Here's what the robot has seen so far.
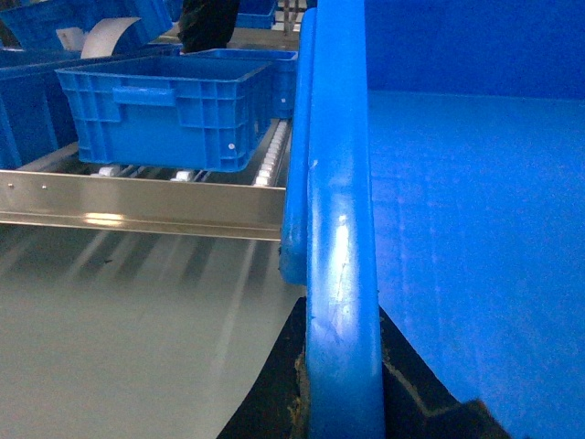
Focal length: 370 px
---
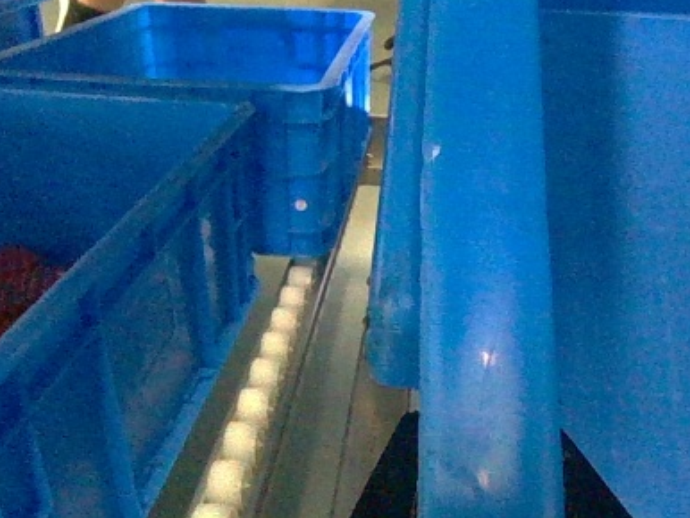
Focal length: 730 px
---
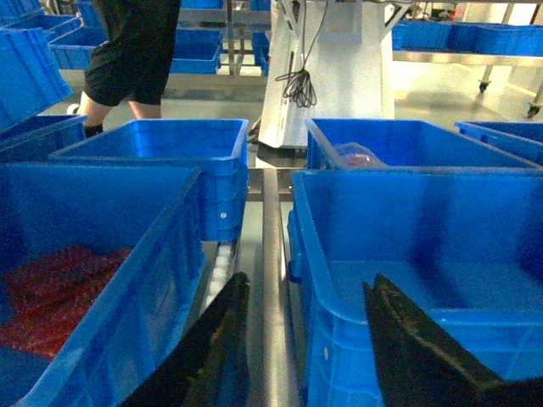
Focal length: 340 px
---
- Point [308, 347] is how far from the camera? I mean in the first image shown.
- It's roughly 7 centimetres from the lens.
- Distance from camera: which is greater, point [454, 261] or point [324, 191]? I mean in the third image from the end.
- Looks like point [454, 261].
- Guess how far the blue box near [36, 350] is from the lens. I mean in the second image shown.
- That's 28 centimetres.
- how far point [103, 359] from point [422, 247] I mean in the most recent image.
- Roughly 49 centimetres in a straight line.
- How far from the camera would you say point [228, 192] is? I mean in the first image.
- The camera is 60 centimetres from point [228, 192].
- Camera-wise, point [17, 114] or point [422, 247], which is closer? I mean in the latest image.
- Point [422, 247] is the nearer one.
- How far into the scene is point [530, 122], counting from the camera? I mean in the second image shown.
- The camera is 9 centimetres from point [530, 122].
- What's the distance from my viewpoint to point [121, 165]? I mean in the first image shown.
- It's about 70 centimetres away.
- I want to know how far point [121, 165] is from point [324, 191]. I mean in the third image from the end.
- Estimated: 71 centimetres.
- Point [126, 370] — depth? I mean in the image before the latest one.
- Around 38 centimetres.
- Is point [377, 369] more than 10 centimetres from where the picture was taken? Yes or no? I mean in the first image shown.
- No.
